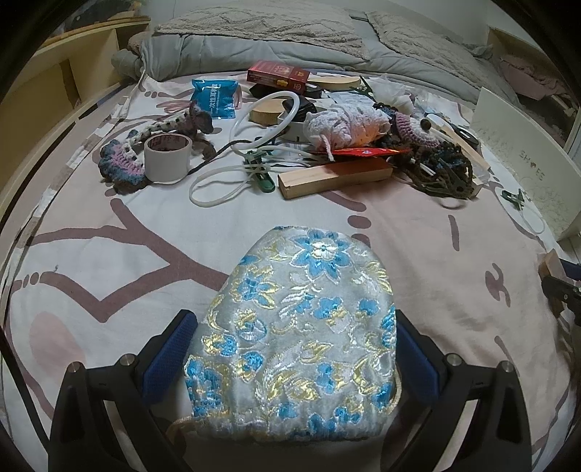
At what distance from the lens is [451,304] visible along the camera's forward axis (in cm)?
10.0

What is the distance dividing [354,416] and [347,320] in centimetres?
3.9

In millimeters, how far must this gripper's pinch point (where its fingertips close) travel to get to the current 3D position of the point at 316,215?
60

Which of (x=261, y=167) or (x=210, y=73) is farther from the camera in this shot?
(x=210, y=73)

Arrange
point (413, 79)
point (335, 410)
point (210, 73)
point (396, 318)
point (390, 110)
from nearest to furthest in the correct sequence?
1. point (335, 410)
2. point (396, 318)
3. point (390, 110)
4. point (210, 73)
5. point (413, 79)

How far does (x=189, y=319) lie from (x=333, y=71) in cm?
69.6

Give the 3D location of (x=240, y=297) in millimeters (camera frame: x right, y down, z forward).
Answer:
(-19, 20, 90)

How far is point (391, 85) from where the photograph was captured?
21.3 centimetres

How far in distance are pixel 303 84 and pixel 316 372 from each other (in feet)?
1.083

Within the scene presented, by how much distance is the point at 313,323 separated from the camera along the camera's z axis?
0.272ft

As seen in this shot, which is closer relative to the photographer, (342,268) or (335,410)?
(335,410)

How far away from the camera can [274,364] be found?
0.241 feet

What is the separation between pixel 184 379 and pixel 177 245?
7.9cm

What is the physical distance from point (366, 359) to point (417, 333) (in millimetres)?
27

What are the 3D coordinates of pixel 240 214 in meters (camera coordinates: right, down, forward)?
(-0.031, -0.023, 0.143)

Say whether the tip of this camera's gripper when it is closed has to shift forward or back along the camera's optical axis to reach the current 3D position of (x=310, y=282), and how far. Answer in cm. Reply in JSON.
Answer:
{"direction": "back", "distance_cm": 3.8}

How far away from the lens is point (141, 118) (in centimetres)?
23.3

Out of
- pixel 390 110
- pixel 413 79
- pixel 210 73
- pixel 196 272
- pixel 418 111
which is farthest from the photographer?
pixel 413 79

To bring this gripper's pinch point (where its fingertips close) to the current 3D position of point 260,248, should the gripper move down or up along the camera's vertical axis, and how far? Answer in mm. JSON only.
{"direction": "up", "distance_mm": 35}

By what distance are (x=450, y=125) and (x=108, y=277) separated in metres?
0.460

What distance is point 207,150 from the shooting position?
18.6cm

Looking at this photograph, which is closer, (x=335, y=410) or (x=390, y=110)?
(x=335, y=410)

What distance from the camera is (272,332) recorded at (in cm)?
8.1

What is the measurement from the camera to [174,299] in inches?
4.12

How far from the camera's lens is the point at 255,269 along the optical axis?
0.097 metres

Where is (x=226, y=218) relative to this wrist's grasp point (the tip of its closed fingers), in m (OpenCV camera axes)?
(-0.039, -0.054, 0.010)

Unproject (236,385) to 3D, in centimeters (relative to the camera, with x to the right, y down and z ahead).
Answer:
(-1.8, 4.9, 6.9)
